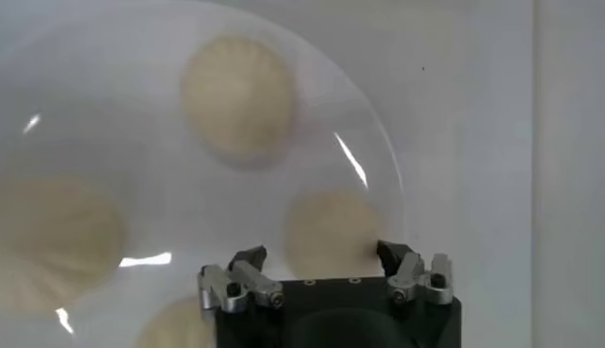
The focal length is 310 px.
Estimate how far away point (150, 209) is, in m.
0.219
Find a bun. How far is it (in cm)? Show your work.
Location: (333, 232)
Edges: (284, 235), (379, 232)
Span in pixels = √((379 − 284)² + (235 − 232)²) = 95 px
Actual span ≈ 8.2 cm
Depth = focal length × actual span ÷ span in pixels = 310 × 8.2 ÷ 95 = 26.8 cm
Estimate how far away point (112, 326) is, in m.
0.209
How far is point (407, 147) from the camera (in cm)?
28.8
